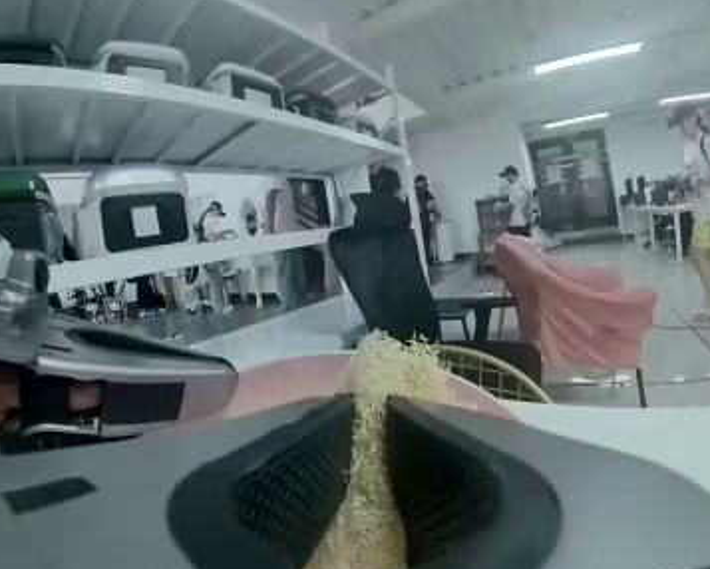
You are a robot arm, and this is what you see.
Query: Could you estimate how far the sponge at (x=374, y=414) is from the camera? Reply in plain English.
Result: Measured from the camera, the sponge at (x=374, y=414) is 11.4 cm away.
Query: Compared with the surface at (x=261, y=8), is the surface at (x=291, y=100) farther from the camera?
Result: yes
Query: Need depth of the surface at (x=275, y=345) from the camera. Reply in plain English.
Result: By my estimate, the surface at (x=275, y=345) is 117.3 cm from the camera.
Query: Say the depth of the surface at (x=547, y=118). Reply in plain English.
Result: The camera depth at the surface at (x=547, y=118) is 440.3 cm.
